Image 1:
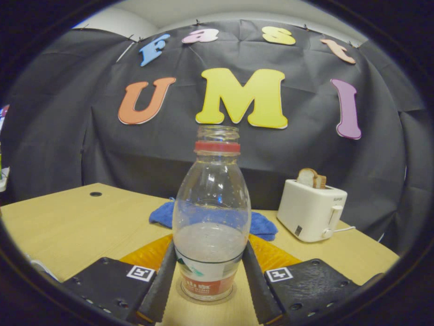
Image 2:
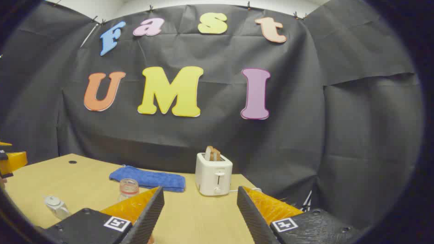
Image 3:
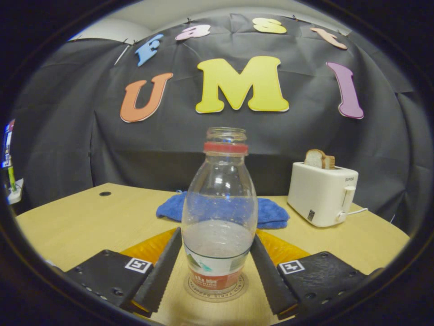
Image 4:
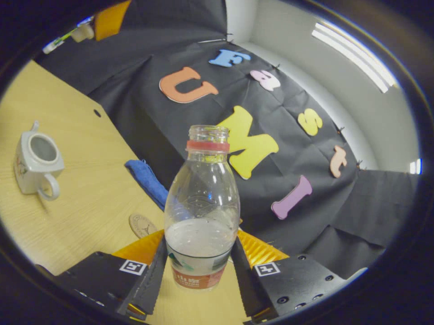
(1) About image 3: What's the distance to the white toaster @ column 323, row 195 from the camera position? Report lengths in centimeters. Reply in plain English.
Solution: That's 26.7 centimeters.
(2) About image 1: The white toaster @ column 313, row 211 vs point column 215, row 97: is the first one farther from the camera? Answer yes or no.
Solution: no
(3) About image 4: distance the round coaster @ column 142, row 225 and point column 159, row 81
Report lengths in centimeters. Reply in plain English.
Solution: Roughly 88.8 centimeters.
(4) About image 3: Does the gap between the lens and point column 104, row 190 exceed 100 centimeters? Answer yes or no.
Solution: no
